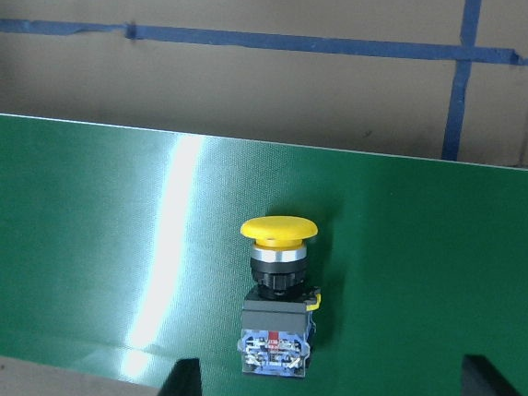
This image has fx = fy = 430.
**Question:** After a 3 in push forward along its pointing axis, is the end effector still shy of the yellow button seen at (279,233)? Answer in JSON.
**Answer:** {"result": false}

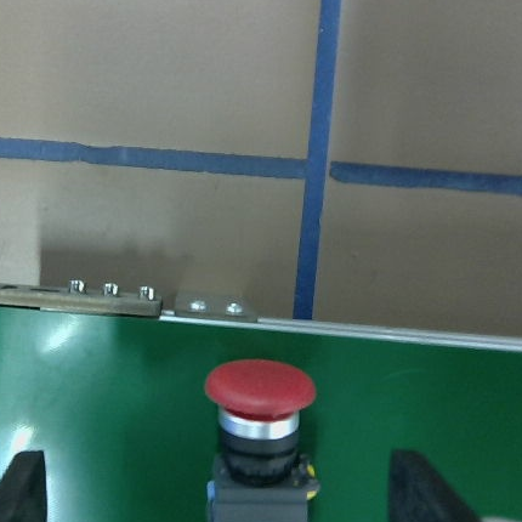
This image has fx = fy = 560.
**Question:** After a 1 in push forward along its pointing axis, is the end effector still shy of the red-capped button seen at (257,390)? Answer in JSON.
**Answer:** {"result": true}

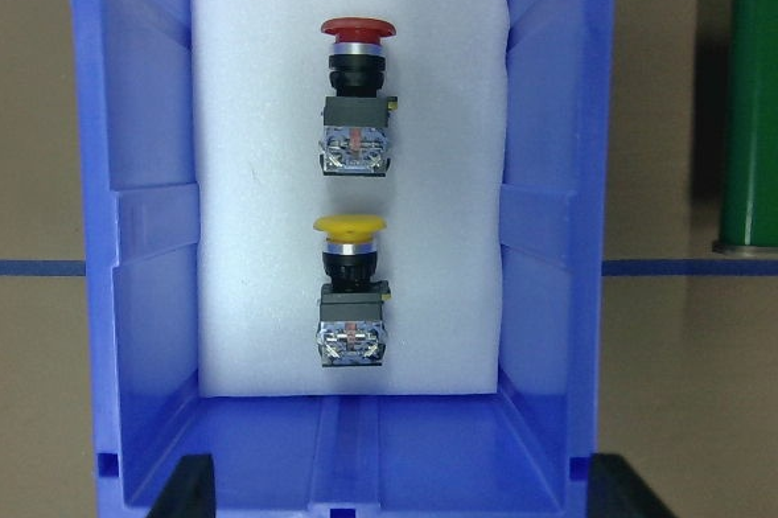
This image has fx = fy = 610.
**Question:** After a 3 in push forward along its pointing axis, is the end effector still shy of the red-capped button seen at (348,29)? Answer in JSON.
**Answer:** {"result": true}

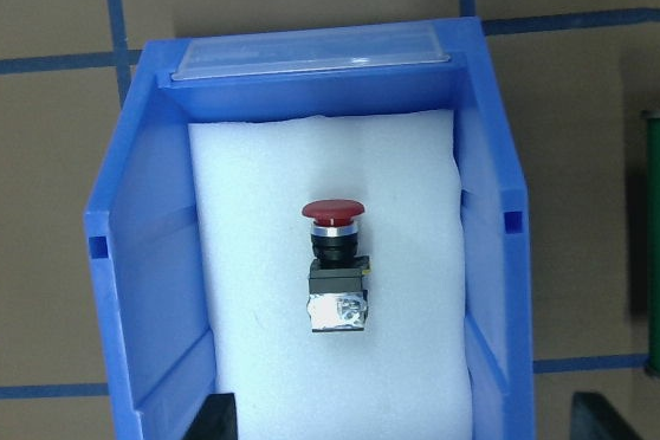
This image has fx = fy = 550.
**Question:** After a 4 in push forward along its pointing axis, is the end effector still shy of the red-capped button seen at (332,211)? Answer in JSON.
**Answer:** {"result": true}

